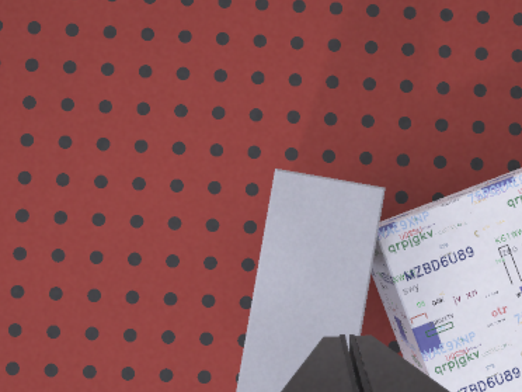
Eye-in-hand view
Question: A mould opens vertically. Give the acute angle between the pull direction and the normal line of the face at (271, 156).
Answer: 0 degrees

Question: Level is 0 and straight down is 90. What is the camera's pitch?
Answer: 84 degrees

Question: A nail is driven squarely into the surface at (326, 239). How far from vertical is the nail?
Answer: 0 degrees

